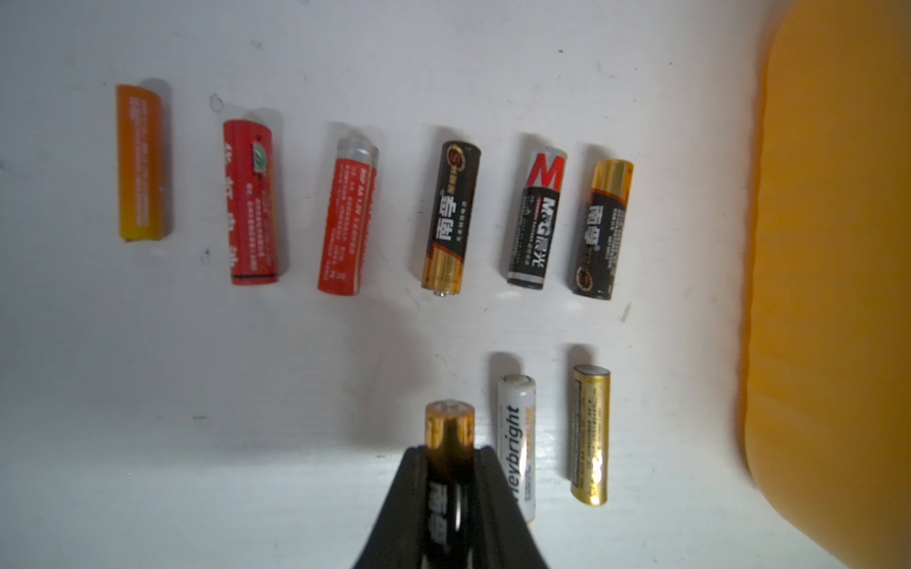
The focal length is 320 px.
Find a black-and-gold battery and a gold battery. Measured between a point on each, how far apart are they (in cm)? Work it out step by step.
Black-and-gold battery: at (447, 242), depth ≈ 10.7 cm
Gold battery: at (590, 376), depth ≈ 12.0 cm
Gap in the image plane ≈ 7.0 cm
Depth gap = 12.0 - 10.7 = 1.3 cm
Distance = √(gap in the image plane² + depth gap²) = √(7.0² + 1.3²) = 7.1 cm
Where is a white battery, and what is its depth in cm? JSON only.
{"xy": [517, 386], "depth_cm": 11.6}
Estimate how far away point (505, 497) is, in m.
0.07
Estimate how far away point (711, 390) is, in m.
0.14
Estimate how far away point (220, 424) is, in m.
0.11
